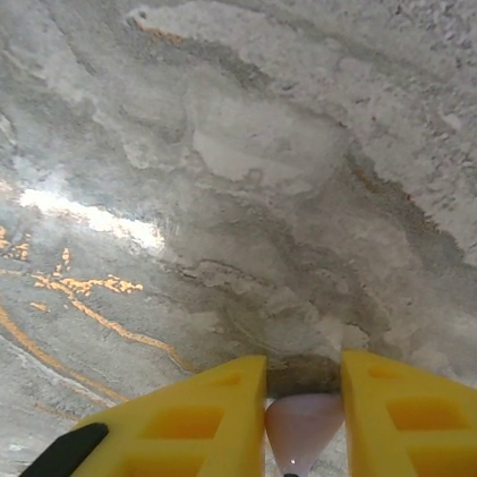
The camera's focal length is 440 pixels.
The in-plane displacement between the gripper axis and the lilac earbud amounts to 0.001 m to the left and 0.006 m down.
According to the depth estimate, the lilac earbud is 0.089 m from the camera.
